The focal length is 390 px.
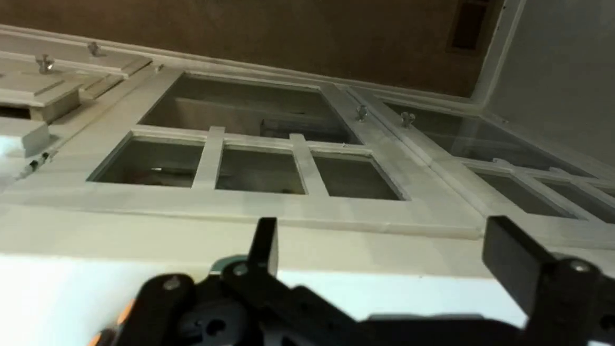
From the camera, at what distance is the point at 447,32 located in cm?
125.9

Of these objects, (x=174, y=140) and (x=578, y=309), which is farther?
(x=174, y=140)

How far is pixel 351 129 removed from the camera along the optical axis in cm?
75.8

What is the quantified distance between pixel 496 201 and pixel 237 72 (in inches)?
34.76

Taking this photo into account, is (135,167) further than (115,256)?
Yes

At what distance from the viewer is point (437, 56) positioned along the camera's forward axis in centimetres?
129.0

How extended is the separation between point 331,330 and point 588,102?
114.3cm

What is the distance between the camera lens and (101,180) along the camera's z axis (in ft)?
1.392

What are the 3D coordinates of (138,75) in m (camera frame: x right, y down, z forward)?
(-0.390, -0.225, 0.902)

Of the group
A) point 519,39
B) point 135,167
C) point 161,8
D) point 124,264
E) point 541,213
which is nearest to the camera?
point 124,264

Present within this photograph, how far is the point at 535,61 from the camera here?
45.21 inches

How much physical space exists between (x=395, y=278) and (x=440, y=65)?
3.799ft

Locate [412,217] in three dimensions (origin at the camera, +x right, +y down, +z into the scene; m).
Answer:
(0.117, 0.050, 0.428)

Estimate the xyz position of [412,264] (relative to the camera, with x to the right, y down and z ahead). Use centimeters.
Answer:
(8.8, 7.7, 32.1)

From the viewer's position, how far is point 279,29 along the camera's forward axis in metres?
1.175

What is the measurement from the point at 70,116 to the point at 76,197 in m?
0.272

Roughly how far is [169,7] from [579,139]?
1.153 metres

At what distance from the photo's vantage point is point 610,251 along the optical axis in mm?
423

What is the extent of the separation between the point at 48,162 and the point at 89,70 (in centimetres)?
49.2

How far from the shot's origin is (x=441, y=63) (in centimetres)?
130.3

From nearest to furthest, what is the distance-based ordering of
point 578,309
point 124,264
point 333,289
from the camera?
1. point 578,309
2. point 124,264
3. point 333,289

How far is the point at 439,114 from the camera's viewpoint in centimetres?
119.6

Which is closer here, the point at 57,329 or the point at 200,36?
the point at 57,329
